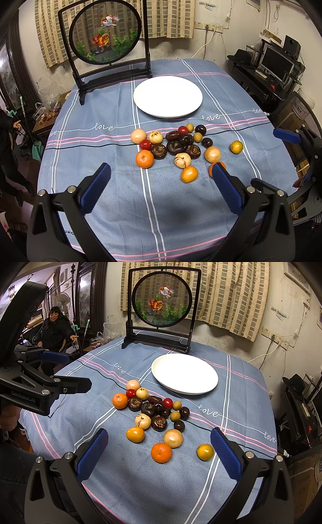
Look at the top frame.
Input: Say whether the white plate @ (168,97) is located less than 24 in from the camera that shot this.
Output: Yes.
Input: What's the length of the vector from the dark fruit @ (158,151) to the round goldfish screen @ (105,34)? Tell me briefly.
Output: They're about 19.1 in apart.
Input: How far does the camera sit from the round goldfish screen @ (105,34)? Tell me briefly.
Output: Maybe 13.7 in.
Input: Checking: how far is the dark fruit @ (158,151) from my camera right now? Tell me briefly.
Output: About 12.4 in from the camera.
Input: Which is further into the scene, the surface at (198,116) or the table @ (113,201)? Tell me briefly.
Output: I'd go with the surface at (198,116).
